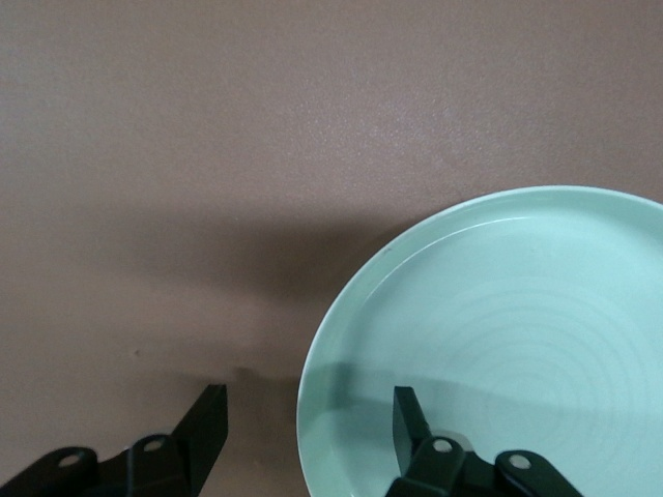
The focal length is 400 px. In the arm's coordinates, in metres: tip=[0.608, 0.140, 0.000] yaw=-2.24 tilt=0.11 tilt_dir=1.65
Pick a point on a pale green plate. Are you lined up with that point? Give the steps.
Pale green plate: pixel (519, 342)
Going straight down, the gripper lands at: (309, 404)
Offset right in the picture ≈ 0.084 m
Offset up in the picture ≈ 0.026 m
Picture right, in the arm's axes = (cos(yaw), sin(yaw)) = (cos(-2.24), sin(-2.24)) = (-0.620, -0.784)
Picture up, in the arm's axes = (-sin(yaw), cos(yaw)) = (0.784, -0.620)
Move = offset right · picture right + offset up · picture up = 0.084 · (-0.620, -0.784) + 0.026 · (0.784, -0.620) = (-0.032, -0.082) m
New position = tip + move = (0.608, 0.140) + (-0.032, -0.082) = (0.576, 0.058) m
Length of the move = √((-0.032)² + (-0.082)²) = 0.088 m
Lined up (within 0.02 m)? 0.088 ≥ 0.02, so no
